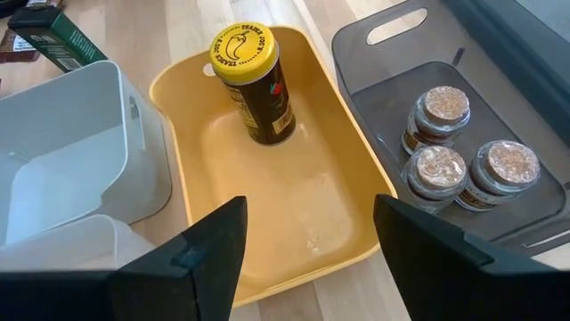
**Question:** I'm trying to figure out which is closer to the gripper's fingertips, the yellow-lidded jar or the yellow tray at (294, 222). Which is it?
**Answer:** the yellow-lidded jar

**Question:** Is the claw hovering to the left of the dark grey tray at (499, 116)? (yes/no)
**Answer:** yes

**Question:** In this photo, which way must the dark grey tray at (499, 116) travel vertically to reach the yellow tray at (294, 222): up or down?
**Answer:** down

